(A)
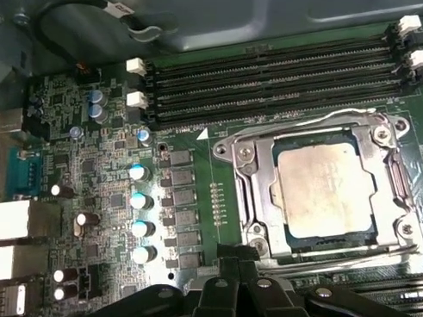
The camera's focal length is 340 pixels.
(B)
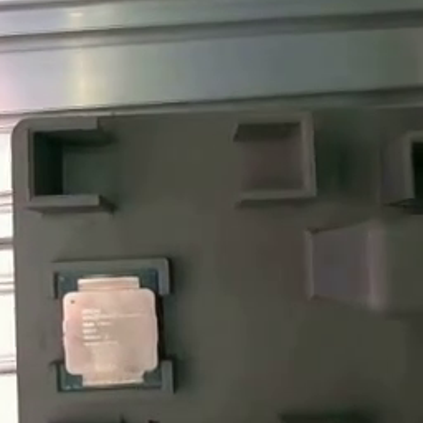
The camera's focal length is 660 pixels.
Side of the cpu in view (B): left.
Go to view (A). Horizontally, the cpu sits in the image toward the right.
